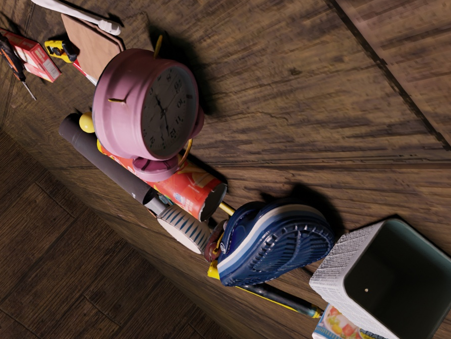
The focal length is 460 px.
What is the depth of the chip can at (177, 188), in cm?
72.8
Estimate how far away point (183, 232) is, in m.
0.910
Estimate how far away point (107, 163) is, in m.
0.930
